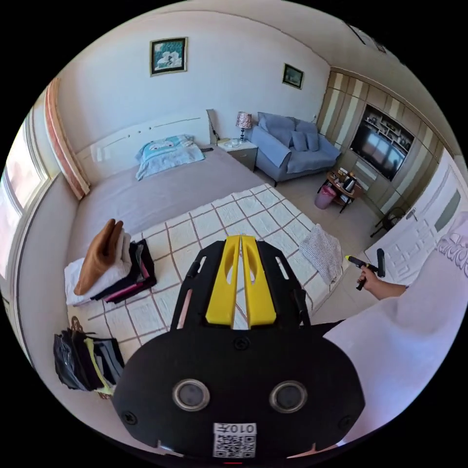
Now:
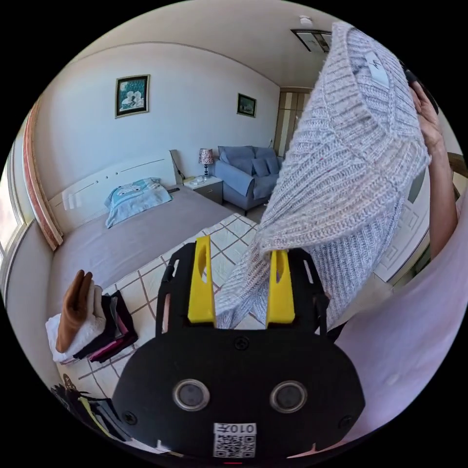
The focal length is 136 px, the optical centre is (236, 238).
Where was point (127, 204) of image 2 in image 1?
[159, 159]
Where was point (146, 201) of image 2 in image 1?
[178, 157]
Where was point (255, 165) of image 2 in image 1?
[294, 138]
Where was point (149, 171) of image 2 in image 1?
[184, 128]
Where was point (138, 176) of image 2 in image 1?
[172, 132]
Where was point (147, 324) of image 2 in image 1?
[167, 272]
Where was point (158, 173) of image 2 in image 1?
[193, 131]
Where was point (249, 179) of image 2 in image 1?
[286, 151]
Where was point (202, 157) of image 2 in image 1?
[240, 121]
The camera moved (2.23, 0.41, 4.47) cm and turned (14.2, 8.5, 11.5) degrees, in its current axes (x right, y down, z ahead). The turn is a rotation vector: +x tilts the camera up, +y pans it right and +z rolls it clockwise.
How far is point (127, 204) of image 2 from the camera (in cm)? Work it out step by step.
Same point in image 1: (159, 159)
Lens distortion: too large to triangulate
Depth ≈ 114.5 cm
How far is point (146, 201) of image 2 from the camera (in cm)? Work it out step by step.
Same point in image 1: (178, 157)
Lens distortion: too large to triangulate
Depth ≈ 126.9 cm
